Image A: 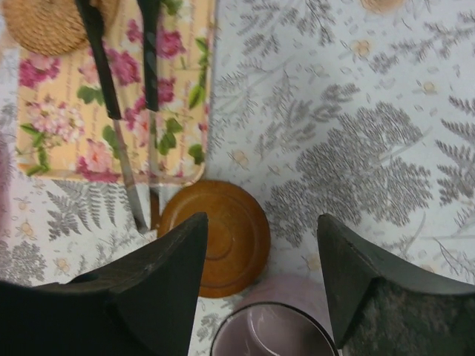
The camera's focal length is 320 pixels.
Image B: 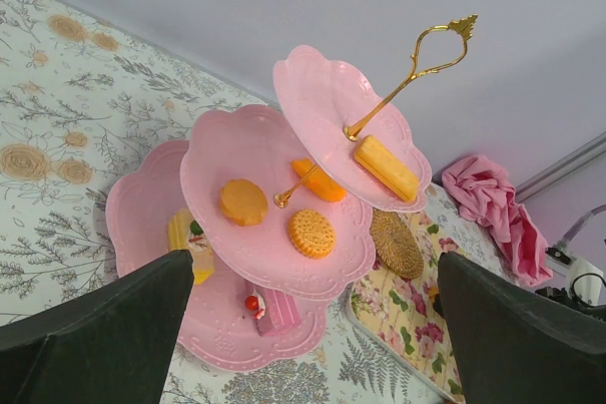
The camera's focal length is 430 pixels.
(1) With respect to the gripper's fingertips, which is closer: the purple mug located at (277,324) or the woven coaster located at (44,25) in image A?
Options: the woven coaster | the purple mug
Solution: the purple mug
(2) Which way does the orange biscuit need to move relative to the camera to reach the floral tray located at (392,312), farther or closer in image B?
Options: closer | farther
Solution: farther
